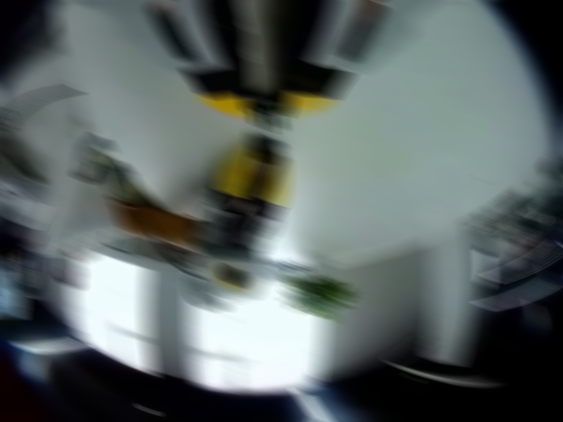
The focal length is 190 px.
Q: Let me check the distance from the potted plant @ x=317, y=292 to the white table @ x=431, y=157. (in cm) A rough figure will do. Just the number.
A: 87
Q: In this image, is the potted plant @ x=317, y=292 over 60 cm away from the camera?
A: yes
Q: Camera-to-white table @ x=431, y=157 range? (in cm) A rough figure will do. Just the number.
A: 17
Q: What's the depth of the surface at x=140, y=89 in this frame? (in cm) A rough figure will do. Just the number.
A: 10
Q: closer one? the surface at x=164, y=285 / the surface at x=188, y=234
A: surface at x=188, y=234
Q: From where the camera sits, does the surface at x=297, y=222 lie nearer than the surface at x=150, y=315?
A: yes
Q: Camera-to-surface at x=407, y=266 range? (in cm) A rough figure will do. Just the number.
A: 238
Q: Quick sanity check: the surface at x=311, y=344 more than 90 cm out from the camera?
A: yes
